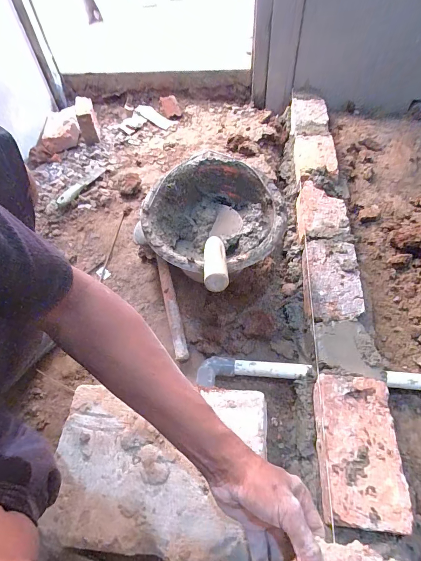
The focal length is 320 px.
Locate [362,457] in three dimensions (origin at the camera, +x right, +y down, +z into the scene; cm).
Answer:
(21.1, 24.5, 44.1)

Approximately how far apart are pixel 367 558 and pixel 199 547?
183 mm

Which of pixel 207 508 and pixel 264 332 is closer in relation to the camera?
pixel 207 508

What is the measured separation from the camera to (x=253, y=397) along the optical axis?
44.6 cm

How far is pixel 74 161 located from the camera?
1013mm

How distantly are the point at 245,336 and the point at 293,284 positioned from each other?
163mm

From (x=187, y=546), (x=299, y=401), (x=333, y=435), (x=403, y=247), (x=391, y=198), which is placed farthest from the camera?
(x=391, y=198)

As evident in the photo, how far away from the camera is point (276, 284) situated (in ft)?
2.314

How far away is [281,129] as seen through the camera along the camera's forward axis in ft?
3.371

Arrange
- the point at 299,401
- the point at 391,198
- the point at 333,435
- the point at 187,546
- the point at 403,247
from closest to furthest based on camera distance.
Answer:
the point at 187,546, the point at 333,435, the point at 299,401, the point at 403,247, the point at 391,198

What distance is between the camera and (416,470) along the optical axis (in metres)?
0.501

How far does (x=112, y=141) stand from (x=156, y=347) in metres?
0.999

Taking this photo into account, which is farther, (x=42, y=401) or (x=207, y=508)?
(x=42, y=401)

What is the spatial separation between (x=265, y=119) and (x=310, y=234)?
1.839 ft

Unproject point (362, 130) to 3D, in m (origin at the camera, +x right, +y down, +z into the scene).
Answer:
(0.457, -0.450, 0.957)

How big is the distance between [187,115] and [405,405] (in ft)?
3.540

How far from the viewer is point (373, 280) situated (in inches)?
27.19

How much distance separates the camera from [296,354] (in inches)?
23.56

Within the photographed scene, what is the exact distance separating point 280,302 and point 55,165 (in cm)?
84.3

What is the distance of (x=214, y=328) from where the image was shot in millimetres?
632

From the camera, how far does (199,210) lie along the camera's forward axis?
26.87 inches

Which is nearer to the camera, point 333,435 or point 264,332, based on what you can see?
point 333,435

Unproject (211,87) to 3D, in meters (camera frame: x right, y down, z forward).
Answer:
(0.005, -0.692, 1.141)
